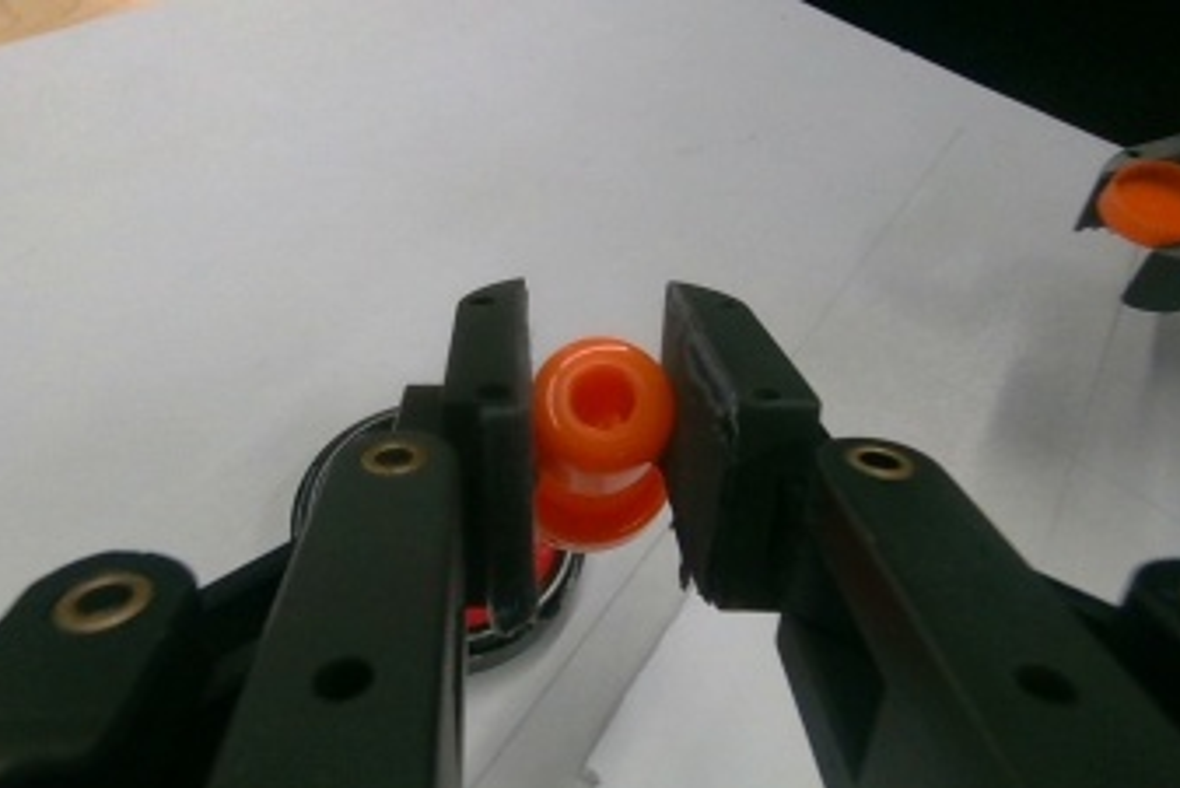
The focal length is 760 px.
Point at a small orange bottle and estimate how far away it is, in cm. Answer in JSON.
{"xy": [600, 390], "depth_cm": 10.3}
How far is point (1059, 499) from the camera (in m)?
0.236
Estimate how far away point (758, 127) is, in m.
0.340
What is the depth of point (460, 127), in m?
0.298
